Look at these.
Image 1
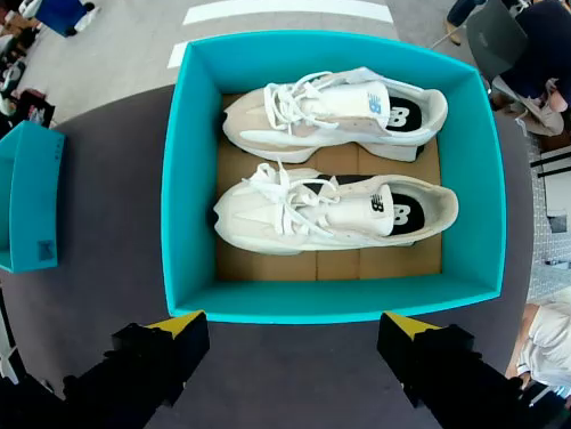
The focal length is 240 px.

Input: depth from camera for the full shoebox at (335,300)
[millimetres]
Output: 238
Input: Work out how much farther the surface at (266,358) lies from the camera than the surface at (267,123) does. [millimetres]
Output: 66
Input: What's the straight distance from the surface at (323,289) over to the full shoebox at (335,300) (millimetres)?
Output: 46
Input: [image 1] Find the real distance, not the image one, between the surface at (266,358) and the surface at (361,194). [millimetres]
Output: 288
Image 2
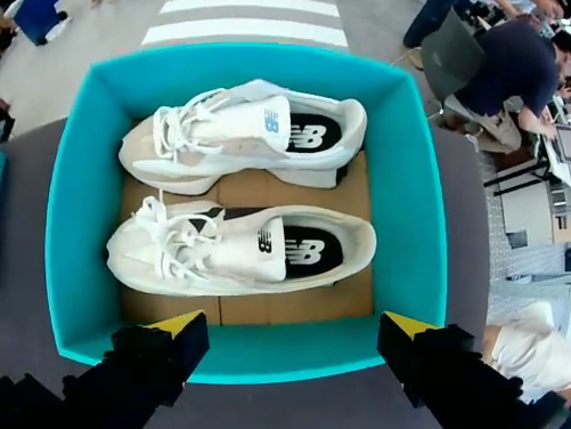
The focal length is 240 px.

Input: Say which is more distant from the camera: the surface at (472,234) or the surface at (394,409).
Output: surface at (472,234)
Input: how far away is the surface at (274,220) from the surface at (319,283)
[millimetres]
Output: 69
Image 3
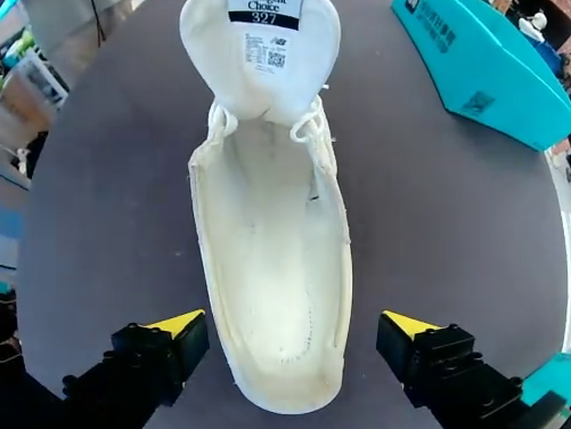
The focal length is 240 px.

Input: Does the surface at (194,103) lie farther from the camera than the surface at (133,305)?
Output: Yes
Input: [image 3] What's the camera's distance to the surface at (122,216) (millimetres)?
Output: 209
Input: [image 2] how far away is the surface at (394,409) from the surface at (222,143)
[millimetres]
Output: 478
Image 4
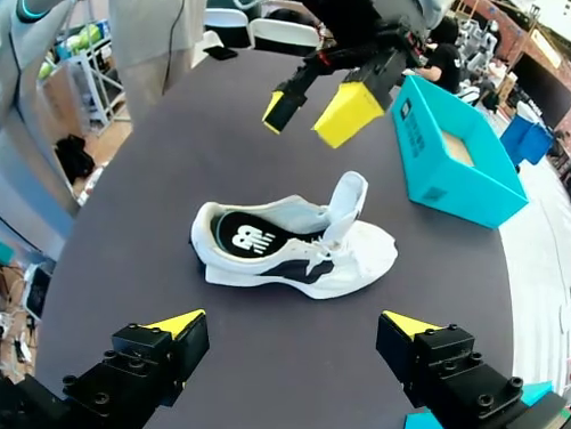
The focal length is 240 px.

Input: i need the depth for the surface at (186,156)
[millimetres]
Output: 437
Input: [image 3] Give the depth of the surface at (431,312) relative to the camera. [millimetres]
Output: 191
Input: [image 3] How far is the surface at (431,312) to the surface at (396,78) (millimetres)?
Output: 302
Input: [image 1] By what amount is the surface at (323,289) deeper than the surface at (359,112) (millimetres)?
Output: 39
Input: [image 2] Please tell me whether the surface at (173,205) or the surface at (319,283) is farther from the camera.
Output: surface at (173,205)
